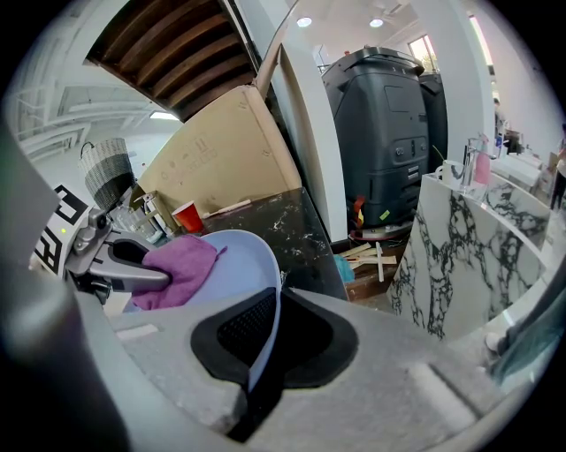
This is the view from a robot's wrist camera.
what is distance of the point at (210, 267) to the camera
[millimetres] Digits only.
173
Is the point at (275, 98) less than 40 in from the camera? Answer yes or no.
no
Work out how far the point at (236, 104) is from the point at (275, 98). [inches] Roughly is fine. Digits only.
86
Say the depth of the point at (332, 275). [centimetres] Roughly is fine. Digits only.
13
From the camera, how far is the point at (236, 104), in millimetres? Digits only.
232
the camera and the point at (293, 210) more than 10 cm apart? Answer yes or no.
yes
